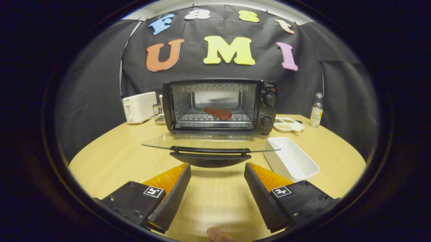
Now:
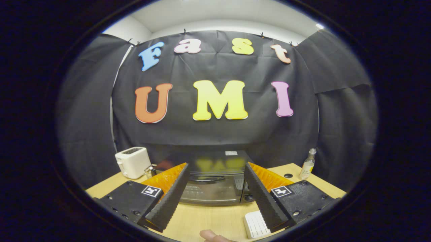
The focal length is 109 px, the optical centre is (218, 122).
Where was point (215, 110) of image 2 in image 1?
[224, 56]
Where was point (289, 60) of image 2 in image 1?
[293, 32]
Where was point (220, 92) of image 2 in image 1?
[229, 44]
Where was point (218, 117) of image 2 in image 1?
[227, 61]
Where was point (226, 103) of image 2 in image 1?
[235, 52]
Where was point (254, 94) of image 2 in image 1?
[261, 48]
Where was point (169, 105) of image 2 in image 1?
[181, 53]
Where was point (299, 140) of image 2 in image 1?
[304, 96]
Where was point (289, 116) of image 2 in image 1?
[294, 70]
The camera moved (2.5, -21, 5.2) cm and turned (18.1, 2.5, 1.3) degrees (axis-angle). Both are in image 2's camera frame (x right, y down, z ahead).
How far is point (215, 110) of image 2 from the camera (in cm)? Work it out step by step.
Same point in image 1: (224, 56)
Lens distortion: too large to triangulate
Estimated depth ~ 68.1 cm
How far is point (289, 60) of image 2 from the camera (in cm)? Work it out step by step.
Same point in image 1: (293, 32)
Lens distortion: too large to triangulate
Estimated depth ~ 68.5 cm
